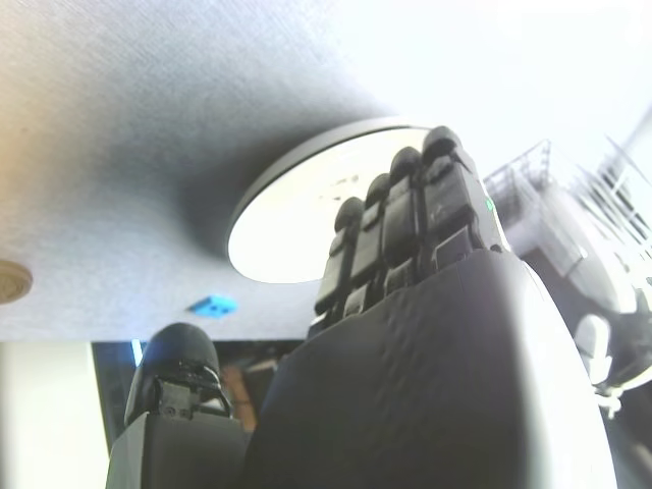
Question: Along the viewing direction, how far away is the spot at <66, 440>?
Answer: approx. 44.8 cm

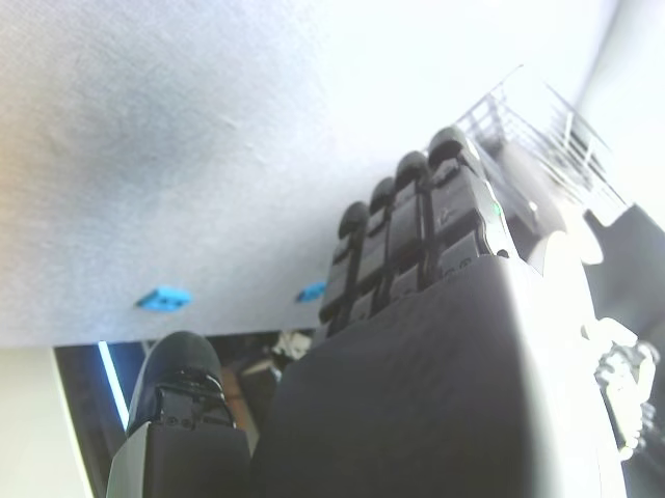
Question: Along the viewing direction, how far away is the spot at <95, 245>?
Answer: approx. 23.9 cm

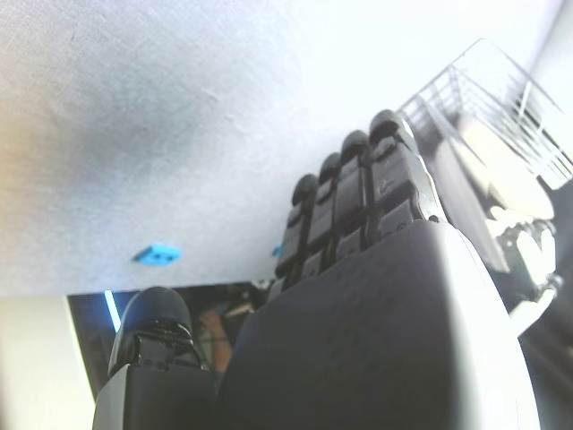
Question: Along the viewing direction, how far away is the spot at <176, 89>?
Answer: approx. 18.3 cm

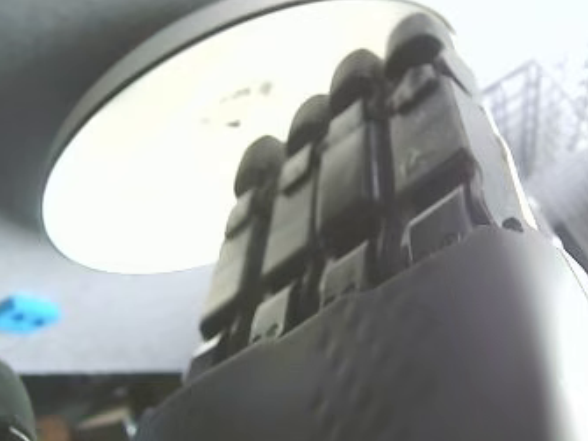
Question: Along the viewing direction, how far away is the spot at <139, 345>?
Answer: approx. 52.2 cm

